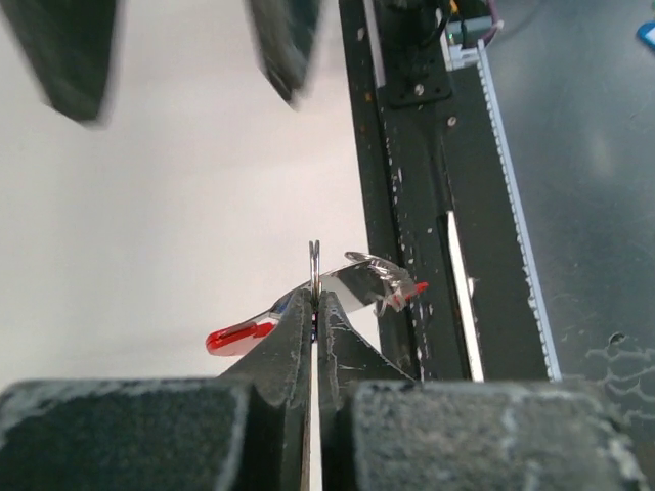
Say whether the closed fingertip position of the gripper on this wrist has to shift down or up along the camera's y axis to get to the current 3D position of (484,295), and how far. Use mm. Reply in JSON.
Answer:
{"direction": "down", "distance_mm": 31}

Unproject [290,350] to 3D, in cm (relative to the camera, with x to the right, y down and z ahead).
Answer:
(-0.8, 2.2, 9.3)

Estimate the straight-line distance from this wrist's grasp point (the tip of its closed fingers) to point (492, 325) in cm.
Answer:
33.3

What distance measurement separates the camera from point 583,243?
0.440 meters

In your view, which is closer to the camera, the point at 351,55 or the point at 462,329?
the point at 462,329

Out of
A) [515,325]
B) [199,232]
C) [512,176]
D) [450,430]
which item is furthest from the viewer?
[199,232]

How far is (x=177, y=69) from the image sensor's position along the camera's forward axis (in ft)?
1.916

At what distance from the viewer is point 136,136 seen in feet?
1.857

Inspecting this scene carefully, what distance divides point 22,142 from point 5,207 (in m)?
0.094

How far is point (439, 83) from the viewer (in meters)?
0.505

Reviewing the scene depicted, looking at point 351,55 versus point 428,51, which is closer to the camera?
point 428,51

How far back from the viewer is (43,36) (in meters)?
0.093

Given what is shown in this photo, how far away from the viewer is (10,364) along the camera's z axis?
507 mm

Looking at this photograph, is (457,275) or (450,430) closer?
(450,430)

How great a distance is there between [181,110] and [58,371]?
348 mm

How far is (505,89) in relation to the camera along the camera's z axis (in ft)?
1.636

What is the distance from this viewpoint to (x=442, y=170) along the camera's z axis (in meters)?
0.484

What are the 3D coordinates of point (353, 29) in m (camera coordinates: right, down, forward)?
(0.033, -0.277, 0.561)

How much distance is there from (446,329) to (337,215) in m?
0.169

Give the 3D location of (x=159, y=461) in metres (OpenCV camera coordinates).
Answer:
(-0.012, 0.015, 0.030)

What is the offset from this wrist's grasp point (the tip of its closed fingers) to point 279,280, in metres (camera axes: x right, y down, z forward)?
(-0.048, 0.021, 0.334)

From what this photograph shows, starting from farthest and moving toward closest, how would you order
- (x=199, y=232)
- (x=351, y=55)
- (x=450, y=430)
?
(x=351, y=55) → (x=199, y=232) → (x=450, y=430)

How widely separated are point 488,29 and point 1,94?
0.670 m

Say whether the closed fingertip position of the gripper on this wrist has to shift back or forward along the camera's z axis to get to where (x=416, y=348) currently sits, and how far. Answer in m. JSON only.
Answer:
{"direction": "forward", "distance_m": 0.292}

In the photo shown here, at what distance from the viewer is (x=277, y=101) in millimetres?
546

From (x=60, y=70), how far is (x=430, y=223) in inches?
16.15

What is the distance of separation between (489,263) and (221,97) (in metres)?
0.382
